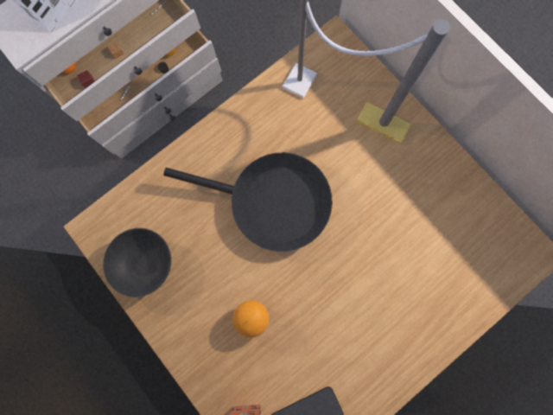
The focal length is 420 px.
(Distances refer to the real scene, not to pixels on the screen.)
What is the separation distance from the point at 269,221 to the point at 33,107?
1492mm

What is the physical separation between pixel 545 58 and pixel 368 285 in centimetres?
158.8

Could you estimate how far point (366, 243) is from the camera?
101.7 centimetres

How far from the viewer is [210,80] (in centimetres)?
183.2

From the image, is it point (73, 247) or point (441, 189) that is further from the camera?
point (73, 247)

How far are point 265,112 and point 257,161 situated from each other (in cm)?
14.9

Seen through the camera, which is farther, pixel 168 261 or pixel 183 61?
pixel 183 61

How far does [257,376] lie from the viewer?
970 mm

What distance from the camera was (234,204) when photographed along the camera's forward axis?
39.48 inches

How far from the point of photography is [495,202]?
1.02 meters

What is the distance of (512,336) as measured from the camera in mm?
1280

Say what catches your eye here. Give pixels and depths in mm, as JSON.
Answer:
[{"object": "bowl", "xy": [136, 262], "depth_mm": 1020}, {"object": "pan", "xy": [275, 200], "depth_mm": 1037}]

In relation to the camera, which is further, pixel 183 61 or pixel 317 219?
pixel 183 61

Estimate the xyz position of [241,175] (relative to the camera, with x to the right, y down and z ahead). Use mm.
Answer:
(-84, -76, 1011)

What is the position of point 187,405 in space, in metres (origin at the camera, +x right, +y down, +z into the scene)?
(-0.255, 0.572, 1.211)

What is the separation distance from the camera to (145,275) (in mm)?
1014

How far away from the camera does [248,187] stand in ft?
3.42

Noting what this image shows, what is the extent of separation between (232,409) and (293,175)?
0.56 m
